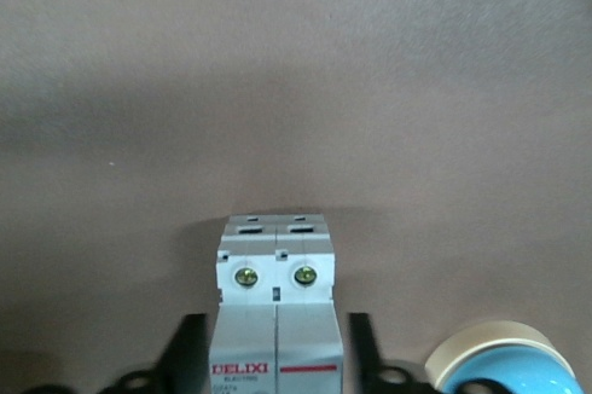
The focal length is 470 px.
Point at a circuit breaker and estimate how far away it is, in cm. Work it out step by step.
Pixel: (279, 341)
Opposite edges: (214, 334), (340, 334)
Span in pixels = 340 - 214 = 126 px
Physical span: about 3.5 cm
Distance = focal length * physical span / span in pixels = 470 * 3.5 / 126 = 13.1 cm
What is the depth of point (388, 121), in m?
0.173
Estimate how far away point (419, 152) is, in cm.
17.6
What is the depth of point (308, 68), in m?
0.166
